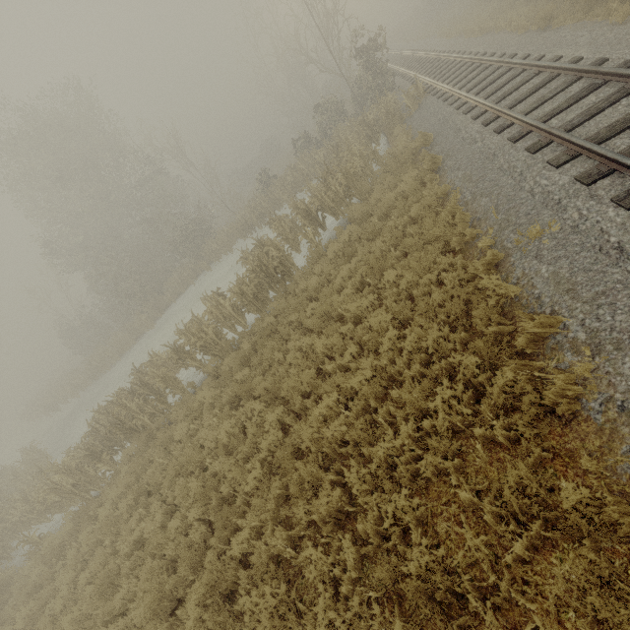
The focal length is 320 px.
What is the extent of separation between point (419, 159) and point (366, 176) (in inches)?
114

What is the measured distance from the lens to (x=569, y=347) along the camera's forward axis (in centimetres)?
426

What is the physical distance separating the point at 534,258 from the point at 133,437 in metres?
13.7

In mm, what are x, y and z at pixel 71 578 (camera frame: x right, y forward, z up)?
(-6931, 8961, -7491)

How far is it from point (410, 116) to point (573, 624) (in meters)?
18.5

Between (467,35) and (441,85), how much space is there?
8.28 m

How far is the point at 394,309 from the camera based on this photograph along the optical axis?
7031 millimetres

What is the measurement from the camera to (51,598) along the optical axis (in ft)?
29.7

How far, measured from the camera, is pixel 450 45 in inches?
789

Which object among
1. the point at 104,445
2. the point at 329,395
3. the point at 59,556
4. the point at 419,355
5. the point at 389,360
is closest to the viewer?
the point at 419,355

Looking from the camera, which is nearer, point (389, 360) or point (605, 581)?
point (605, 581)

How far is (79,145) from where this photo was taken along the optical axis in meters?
27.3

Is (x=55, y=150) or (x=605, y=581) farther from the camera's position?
(x=55, y=150)

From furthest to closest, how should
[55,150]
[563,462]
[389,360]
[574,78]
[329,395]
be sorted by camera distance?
[55,150]
[574,78]
[329,395]
[389,360]
[563,462]

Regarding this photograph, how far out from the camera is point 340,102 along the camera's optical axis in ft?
81.2

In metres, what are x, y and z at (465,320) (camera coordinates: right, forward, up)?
(2.83, 5.95, -0.10)

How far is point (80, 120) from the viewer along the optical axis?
26922 mm

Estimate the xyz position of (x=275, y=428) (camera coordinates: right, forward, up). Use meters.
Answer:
(-0.97, 7.63, -2.75)

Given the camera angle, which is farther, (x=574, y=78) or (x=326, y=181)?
(x=326, y=181)

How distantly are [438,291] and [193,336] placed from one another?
9316mm

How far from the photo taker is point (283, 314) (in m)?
10.9

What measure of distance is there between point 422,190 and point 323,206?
5.10 meters

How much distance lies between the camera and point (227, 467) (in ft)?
24.6
